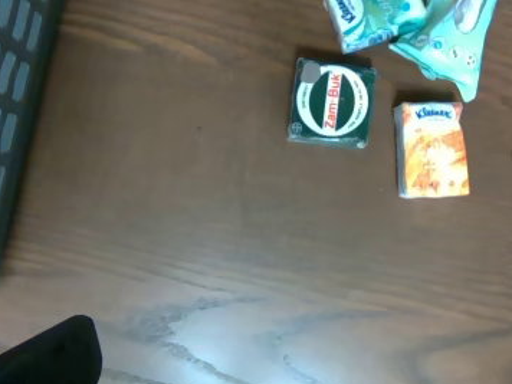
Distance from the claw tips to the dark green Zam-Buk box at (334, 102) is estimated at 28.2 cm.
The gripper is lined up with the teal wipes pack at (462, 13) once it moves 11.0 cm to the right and 2.8 cm up.
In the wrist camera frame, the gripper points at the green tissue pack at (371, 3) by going up.
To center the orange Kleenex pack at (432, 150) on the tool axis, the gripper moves 8.4 cm to the right and 6.5 cm down.
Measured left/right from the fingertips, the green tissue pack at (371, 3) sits 3.8 cm to the right.
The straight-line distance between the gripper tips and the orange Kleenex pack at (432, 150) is 28.0 cm.
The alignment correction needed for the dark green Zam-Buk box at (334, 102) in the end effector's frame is 1.0 cm to the right and 3.4 cm down.
